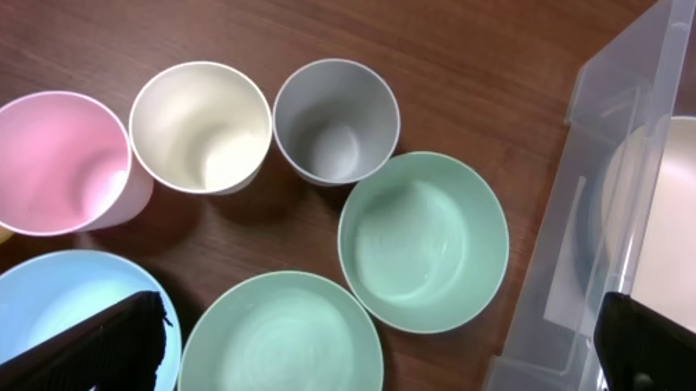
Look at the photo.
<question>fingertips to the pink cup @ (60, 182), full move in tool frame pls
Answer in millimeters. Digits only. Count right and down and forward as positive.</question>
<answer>-210, +72, +182</answer>
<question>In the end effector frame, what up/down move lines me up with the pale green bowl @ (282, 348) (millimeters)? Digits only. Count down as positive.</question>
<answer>+184</answer>
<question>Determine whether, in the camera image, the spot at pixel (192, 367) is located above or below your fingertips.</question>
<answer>Below.</answer>
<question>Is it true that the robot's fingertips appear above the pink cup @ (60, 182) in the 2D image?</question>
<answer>No.</answer>
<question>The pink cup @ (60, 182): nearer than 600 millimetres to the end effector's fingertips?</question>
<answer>Yes.</answer>
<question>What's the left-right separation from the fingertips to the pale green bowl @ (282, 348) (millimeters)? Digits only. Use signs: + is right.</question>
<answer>-69</answer>
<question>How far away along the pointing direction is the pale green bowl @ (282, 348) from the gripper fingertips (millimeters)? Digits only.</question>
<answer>148</answer>
